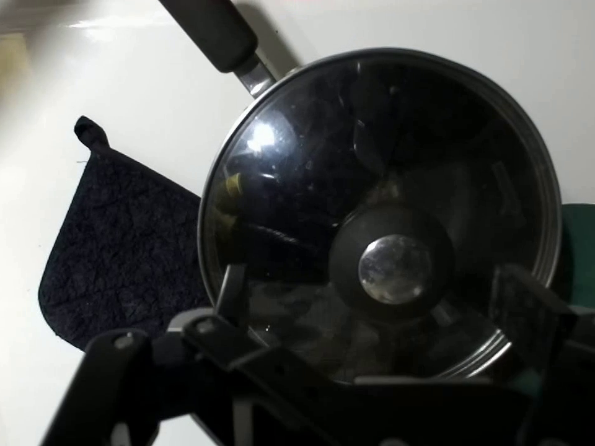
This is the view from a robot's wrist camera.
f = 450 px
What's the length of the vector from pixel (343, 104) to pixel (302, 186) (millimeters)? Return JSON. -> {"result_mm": 42}
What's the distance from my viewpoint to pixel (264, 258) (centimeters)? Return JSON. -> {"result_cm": 22.6}
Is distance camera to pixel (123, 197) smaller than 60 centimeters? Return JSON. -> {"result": true}
